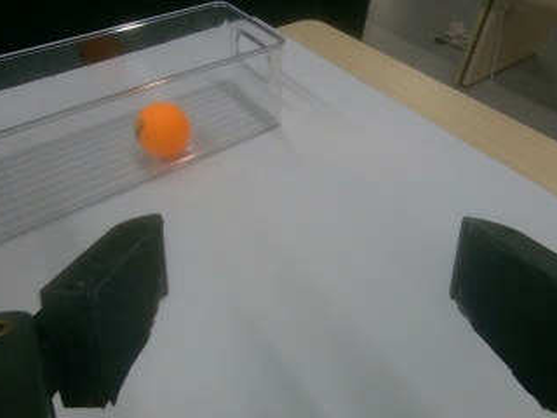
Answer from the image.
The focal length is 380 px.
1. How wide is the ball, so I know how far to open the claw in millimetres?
I'd estimate 44 mm.
